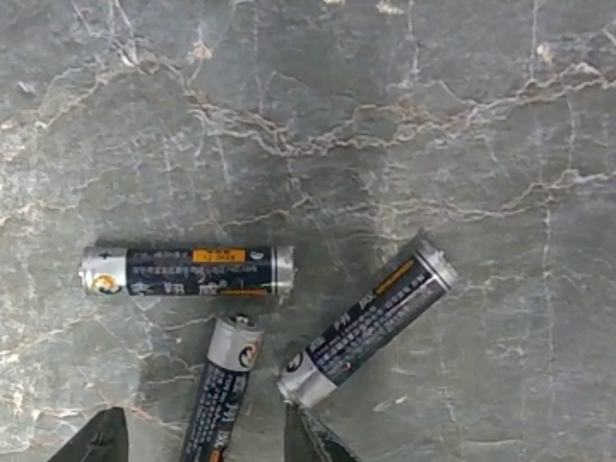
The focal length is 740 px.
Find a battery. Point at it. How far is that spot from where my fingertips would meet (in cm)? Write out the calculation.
Where the fingertips would meet: pixel (205, 424), depth ≈ 14.9 cm
Battery: pixel (420, 276), depth ≈ 14.6 cm
Ahead = object depth − fingertip depth = 14.6 − 14.9 = -0.3 cm
Right of the fingertips ≈ 4.3 cm
Down from the fingertips ≈ -3.0 cm
Total distance = √(ahead² + right² + down²) = √((-0.3)² + 4.3² + (-3.0)²) = 5.3 cm
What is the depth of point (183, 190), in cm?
14.9
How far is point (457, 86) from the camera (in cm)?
14.0
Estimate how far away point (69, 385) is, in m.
0.164
